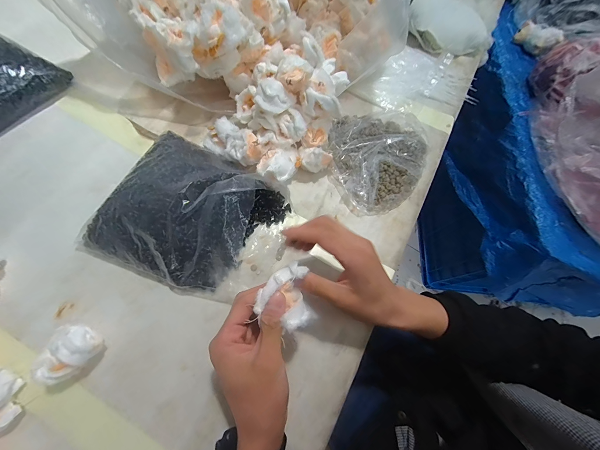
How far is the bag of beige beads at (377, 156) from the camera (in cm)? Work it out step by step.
Edge pixels: (377, 113), (377, 214)
True size ≈ 16.3 cm
Size in pixels = 214 - 113 = 101 px
Focal length ≈ 260 px
Distance = focal length × true size / size in pixels = 260 × 16.3 / 101 = 42.0 cm
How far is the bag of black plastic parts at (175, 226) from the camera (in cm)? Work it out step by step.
Edge pixels: (112, 191), (272, 271)
True size ≈ 24.0 cm
Size in pixels = √((272 - 112)² + (271 - 191)²) = 179 px
Distance = focal length × true size / size in pixels = 260 × 24.0 / 179 = 34.9 cm
